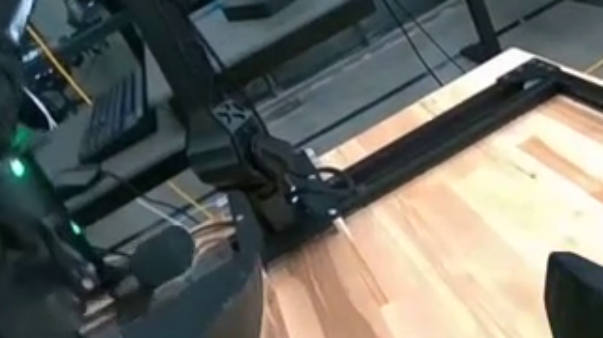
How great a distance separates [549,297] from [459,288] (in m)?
0.453

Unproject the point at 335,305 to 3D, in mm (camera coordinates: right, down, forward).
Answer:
(35, 134, 599)

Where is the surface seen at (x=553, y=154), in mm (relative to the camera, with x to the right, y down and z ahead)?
(269, -15, 627)

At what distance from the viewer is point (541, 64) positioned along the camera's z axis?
75.9 cm

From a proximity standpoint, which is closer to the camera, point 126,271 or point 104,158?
point 126,271

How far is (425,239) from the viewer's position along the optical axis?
0.615 m

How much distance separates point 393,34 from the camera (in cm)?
371.5

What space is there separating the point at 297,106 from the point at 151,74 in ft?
7.732

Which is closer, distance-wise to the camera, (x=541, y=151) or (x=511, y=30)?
(x=541, y=151)

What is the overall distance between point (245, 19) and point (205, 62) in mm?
589

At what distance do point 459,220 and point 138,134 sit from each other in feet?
2.305

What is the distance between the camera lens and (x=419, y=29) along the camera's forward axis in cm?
359.7

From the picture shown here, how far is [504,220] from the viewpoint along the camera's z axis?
0.579m

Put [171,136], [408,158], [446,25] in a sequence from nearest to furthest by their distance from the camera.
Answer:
[408,158] < [171,136] < [446,25]

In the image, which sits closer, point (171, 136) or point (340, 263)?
point (340, 263)

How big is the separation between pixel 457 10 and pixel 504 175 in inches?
128.51

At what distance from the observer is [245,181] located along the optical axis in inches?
26.63

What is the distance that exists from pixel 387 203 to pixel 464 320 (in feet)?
0.742

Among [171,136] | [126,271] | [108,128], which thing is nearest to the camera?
[126,271]

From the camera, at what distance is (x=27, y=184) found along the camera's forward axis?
1.425ft

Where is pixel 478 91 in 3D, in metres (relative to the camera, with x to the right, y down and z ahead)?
(0.239, -0.105, 0.801)

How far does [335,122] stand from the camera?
3.116m

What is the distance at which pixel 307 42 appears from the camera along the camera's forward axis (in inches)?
41.45
